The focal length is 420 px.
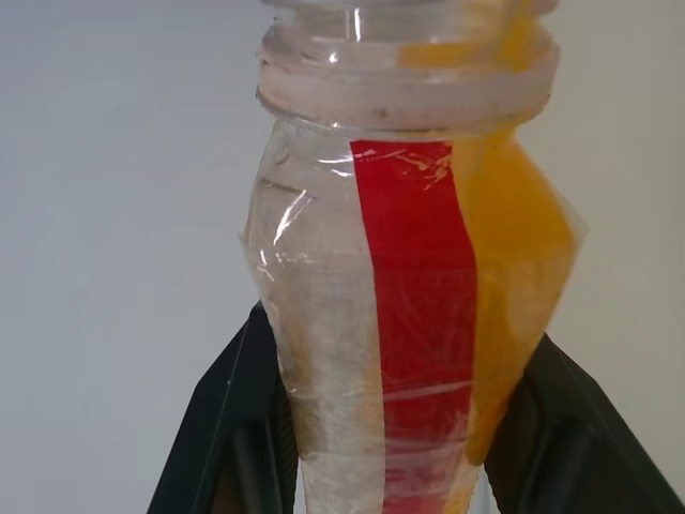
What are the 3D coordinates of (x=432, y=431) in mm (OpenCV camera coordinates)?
(14, 27, 66)

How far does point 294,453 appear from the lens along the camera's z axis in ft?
0.235

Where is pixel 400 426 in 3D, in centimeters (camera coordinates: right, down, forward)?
(0.9, 2.6, 6.6)

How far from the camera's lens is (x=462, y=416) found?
0.065 meters

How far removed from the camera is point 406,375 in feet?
0.206

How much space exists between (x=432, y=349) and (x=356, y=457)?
2.4cm

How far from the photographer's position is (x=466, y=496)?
3.12 inches

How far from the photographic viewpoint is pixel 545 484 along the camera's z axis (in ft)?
0.207

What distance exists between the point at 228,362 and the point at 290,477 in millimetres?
23

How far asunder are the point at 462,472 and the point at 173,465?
0.157 feet

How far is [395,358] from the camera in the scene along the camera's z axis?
0.062 m

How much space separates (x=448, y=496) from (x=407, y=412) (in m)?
0.024

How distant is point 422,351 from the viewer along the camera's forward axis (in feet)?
0.204

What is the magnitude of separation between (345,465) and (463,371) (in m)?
0.027

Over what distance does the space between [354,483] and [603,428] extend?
0.041 meters

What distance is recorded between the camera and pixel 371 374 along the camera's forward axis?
63 mm

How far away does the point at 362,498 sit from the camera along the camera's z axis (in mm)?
74

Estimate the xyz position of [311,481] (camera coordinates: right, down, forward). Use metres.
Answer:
(-0.006, 0.040, 0.076)
